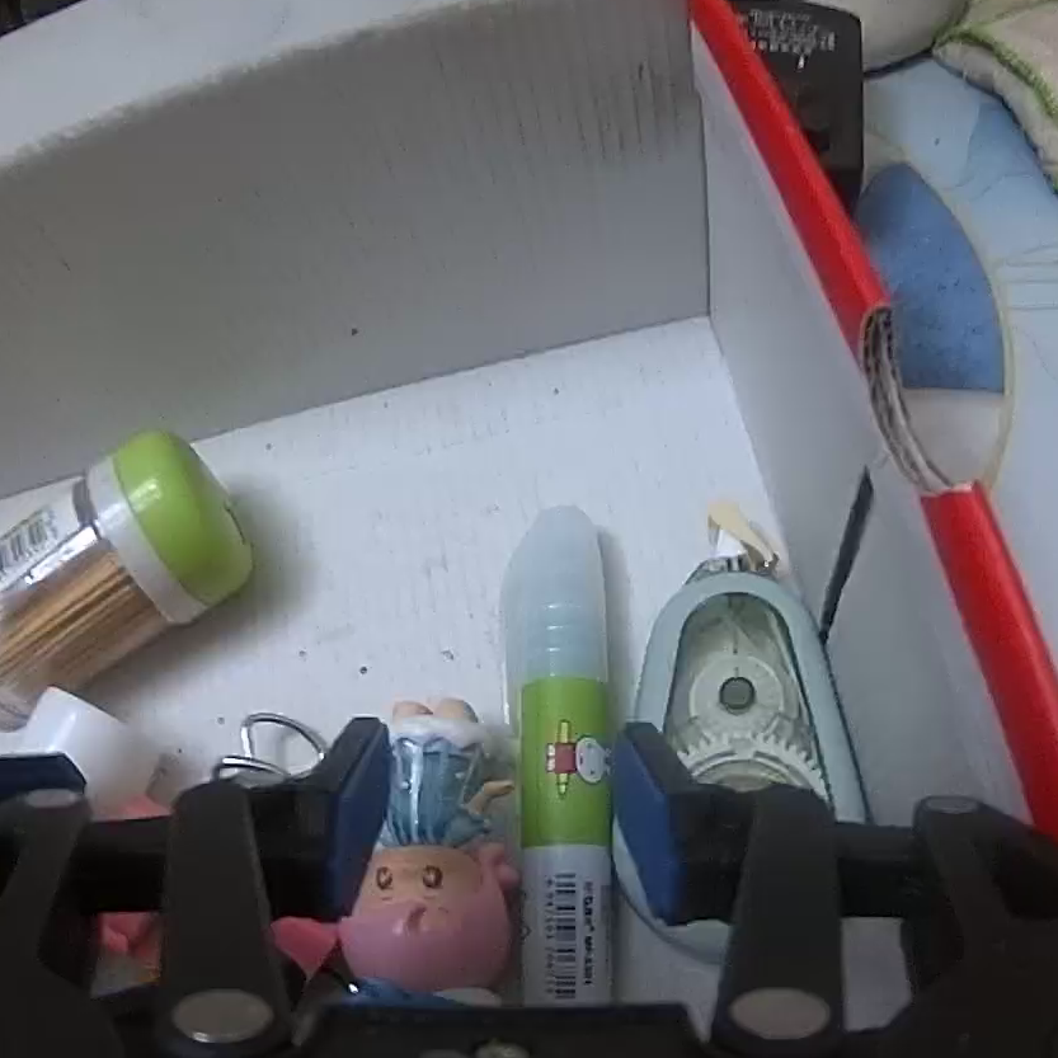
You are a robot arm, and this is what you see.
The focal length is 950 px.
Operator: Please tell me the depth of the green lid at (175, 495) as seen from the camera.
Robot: 20.7 centimetres from the camera.
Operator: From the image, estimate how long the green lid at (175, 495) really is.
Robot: It comes to about 4.4 centimetres.
